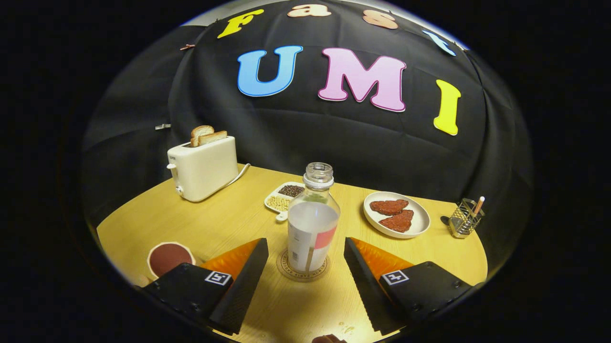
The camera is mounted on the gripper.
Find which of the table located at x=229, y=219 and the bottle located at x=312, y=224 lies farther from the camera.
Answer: The table
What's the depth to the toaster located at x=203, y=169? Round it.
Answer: Approximately 34 centimetres
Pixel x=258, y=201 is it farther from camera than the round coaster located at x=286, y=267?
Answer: Yes
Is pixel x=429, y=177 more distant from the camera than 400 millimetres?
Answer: Yes
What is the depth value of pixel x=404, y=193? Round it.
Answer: Approximately 62 centimetres
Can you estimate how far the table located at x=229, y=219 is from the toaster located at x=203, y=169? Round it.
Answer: Approximately 17 centimetres
